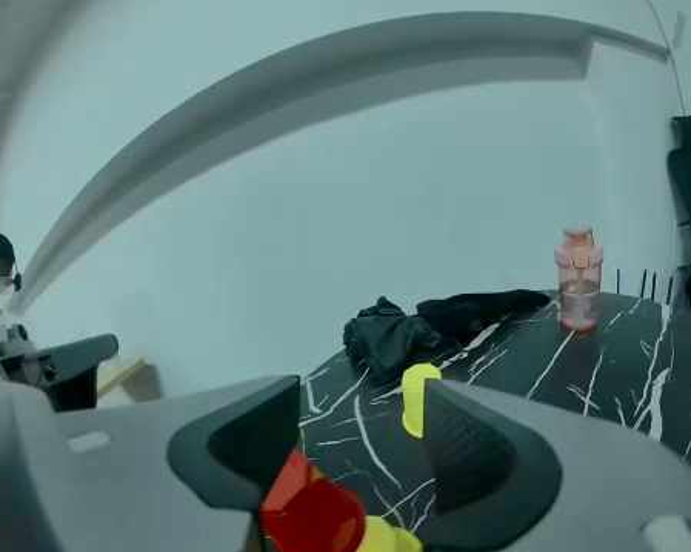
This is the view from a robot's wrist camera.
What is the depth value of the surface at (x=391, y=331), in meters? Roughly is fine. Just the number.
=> 0.42
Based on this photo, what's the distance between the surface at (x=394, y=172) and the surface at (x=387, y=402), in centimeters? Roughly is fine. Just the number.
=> 58
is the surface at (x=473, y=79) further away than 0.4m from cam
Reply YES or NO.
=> YES.
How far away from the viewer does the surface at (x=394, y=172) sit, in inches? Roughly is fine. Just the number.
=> 24
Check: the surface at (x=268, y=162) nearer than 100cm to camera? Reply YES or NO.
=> YES.
